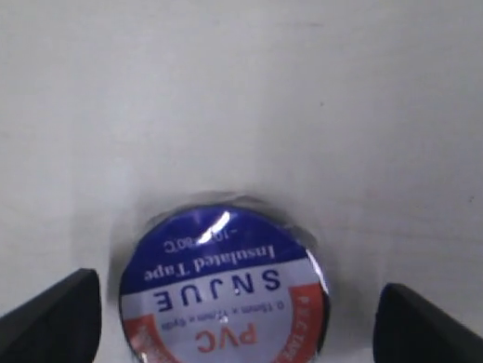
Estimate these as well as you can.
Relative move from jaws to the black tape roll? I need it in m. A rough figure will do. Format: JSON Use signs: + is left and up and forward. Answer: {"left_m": 0.00, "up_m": 0.01, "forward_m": -0.01}
